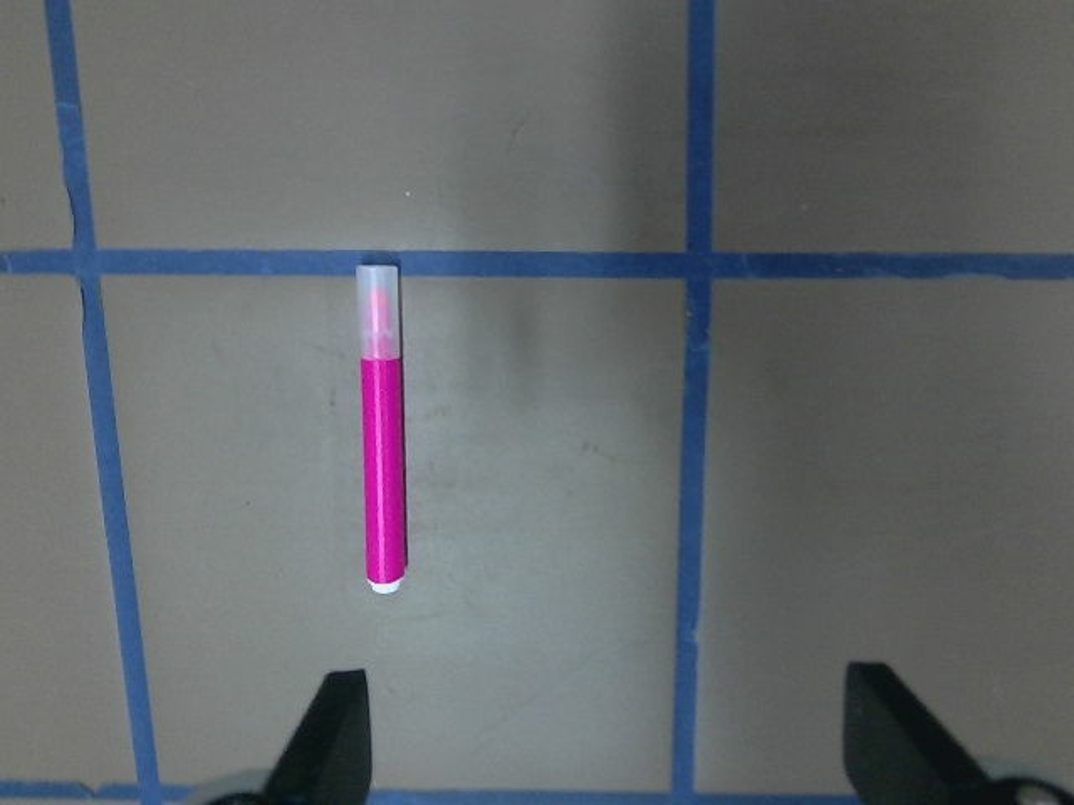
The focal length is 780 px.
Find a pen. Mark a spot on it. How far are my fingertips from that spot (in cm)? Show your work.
Where the fingertips would meet: pixel (601, 684), depth ≈ 16.0 cm
Pen: pixel (378, 280), depth ≈ 29.7 cm
Forward = object depth - fingertip depth = 29.7 - 16.0 = 13.7 cm
Right of the fingertips ≈ -7.5 cm
Down from the fingertips ≈ -10.5 cm
Straight-line distance = √(forward² + right² + down²) = √(13.7² + (-7.5)² + (-10.5)²) = 18.8 cm
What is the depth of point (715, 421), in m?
0.315
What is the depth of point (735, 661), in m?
0.339
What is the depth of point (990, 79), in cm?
28.6
